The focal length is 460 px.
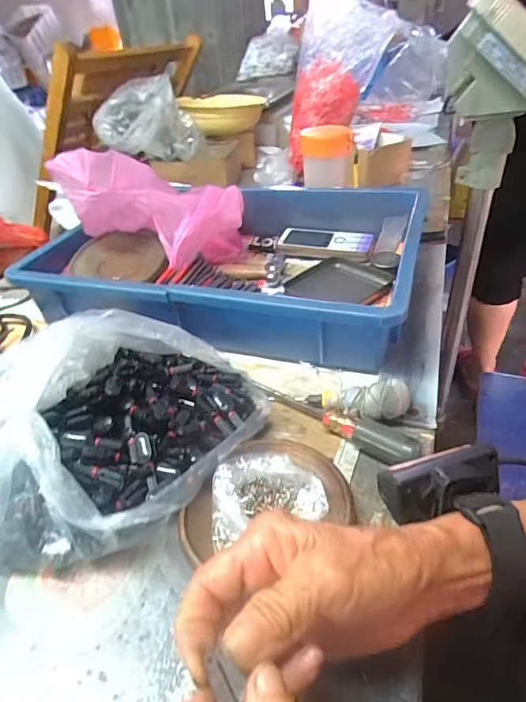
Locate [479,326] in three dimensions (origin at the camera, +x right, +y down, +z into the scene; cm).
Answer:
(51.9, -5.8, 110.5)

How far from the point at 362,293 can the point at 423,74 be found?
43.55 inches

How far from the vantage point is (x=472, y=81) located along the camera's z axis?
59.1cm

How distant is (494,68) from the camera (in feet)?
1.838

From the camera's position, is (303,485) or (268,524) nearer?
(268,524)

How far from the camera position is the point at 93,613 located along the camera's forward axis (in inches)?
11.27

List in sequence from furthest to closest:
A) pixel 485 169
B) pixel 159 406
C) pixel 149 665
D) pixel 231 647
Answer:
pixel 485 169 → pixel 159 406 → pixel 149 665 → pixel 231 647

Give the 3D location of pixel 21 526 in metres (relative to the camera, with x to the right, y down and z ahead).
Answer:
(-0.158, 0.114, 0.301)

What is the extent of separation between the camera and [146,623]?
0.911 ft

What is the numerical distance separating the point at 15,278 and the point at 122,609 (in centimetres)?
36.9

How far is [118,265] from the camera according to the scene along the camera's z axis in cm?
52.8

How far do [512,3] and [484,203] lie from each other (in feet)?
1.001

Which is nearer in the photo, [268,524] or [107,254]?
[268,524]

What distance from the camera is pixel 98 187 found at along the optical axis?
490 mm

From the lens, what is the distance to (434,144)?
1.012 meters

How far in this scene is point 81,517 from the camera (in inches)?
11.15

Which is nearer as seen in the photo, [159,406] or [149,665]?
[149,665]

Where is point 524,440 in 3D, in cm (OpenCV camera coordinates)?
(56.7, 19.4, 99.6)

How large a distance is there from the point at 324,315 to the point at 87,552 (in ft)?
0.804

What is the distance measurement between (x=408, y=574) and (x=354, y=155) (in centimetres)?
58.5

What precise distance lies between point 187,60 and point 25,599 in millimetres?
1301

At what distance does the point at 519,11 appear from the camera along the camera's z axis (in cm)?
50.9

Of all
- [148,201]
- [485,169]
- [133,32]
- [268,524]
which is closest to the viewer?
[268,524]
